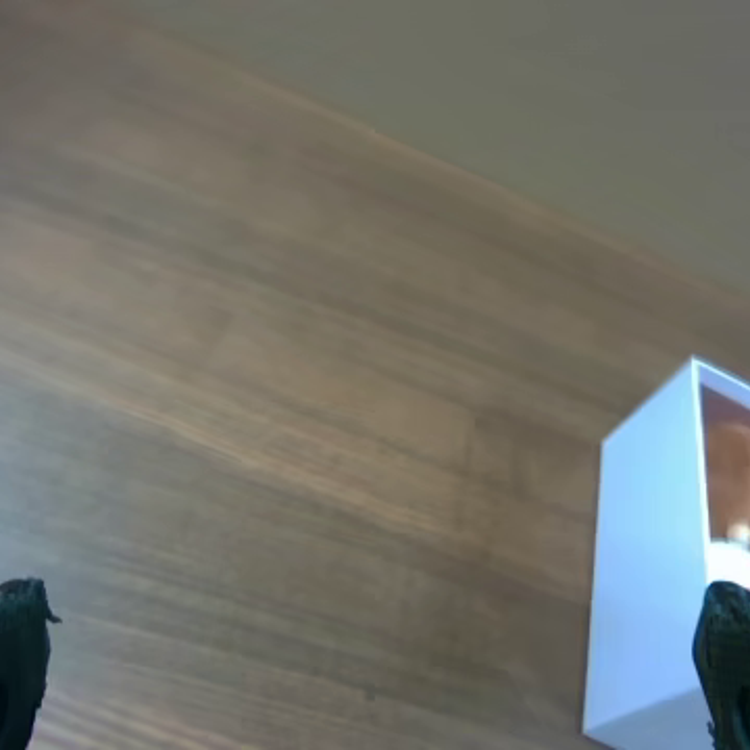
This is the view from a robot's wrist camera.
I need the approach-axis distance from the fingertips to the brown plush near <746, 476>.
8.6 inches

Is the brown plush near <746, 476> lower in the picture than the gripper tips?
no

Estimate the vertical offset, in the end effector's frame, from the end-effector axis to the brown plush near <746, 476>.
down 5.0 inches

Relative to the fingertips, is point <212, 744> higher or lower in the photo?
lower

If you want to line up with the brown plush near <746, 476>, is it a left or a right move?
right

